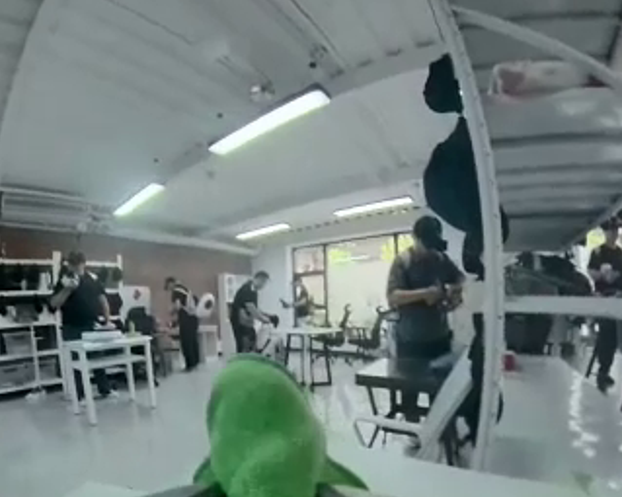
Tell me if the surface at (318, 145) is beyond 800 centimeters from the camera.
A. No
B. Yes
A.
